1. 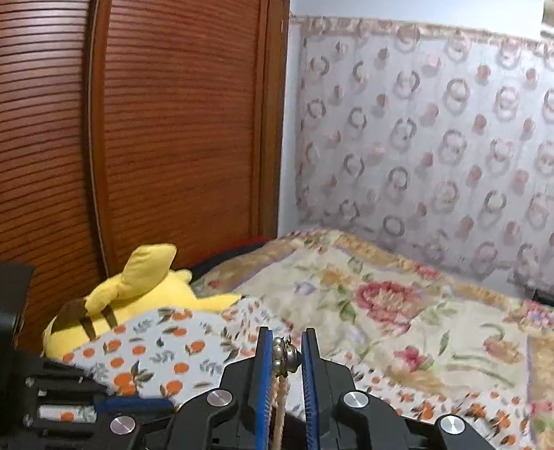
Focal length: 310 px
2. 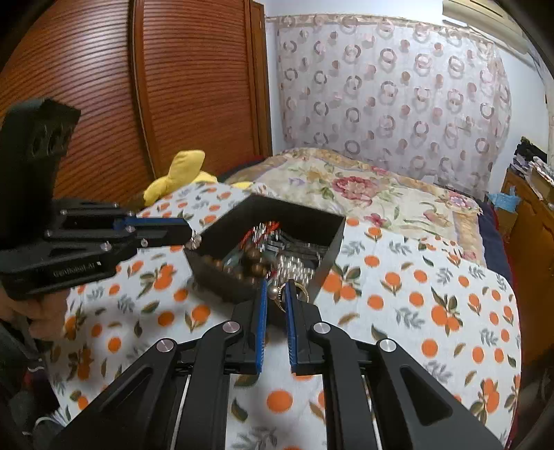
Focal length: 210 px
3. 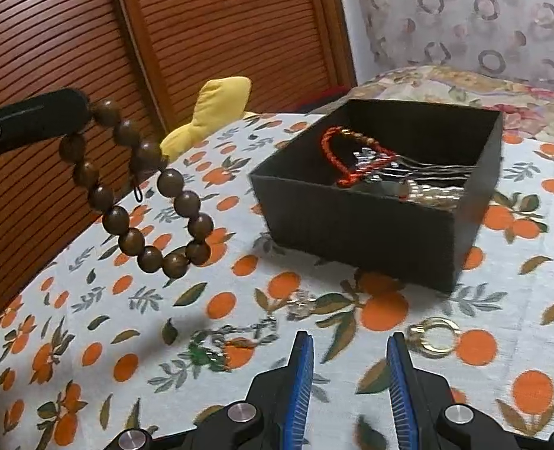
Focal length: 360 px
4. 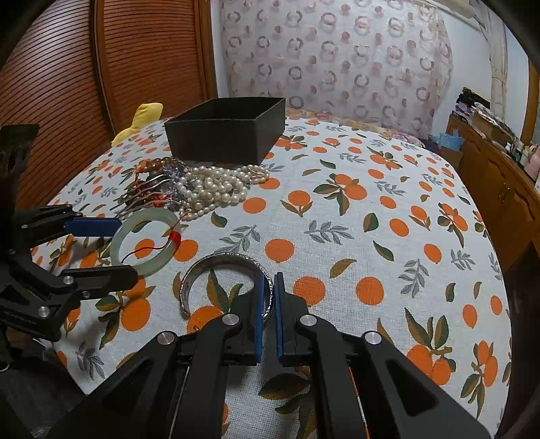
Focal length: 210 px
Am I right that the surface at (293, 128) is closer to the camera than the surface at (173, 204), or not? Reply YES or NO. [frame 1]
NO
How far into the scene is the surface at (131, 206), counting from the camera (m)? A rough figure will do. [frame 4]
Around 0.2 m
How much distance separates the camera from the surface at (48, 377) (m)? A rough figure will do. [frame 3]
Around 0.2 m
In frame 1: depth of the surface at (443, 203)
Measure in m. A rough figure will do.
Around 1.8 m
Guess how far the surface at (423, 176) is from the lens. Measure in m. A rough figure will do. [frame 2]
Around 1.6 m
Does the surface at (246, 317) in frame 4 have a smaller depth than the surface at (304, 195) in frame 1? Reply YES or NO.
YES
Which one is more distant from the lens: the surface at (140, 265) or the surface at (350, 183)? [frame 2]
The surface at (350, 183)
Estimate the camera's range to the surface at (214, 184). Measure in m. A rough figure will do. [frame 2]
Around 0.4 m
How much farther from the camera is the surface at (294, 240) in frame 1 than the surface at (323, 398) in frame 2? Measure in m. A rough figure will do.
1.2 m
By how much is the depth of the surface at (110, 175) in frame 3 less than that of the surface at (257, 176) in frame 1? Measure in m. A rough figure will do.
0.5 m
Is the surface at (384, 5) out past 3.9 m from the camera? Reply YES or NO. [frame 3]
NO
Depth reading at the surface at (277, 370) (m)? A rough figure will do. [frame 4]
Around 0.1 m
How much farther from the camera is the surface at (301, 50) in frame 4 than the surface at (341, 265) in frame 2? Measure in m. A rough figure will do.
1.2 m
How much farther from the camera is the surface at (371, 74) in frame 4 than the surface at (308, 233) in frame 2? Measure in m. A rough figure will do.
1.1 m
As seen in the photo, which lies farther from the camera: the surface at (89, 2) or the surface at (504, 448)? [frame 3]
The surface at (89, 2)
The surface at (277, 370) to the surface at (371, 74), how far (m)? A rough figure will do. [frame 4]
Around 2.2 m
